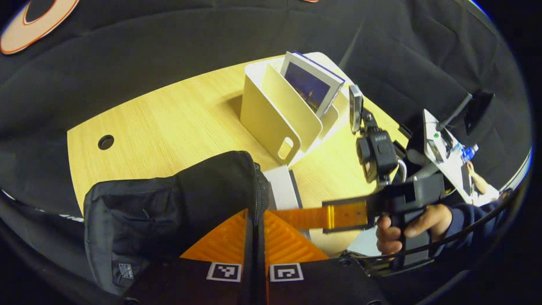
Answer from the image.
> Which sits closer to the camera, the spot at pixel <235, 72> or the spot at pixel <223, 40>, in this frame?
The spot at pixel <223, 40>.
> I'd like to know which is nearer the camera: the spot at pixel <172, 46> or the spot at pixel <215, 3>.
The spot at pixel <215, 3>.
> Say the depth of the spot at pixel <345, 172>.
21.5 inches.
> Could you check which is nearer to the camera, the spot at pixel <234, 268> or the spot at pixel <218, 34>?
The spot at pixel <234, 268>.
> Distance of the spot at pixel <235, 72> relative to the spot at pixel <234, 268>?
29.8 inches.
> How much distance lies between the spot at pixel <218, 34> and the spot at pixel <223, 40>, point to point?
1.6 inches.
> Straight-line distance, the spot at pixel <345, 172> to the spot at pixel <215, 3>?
26.8 inches.
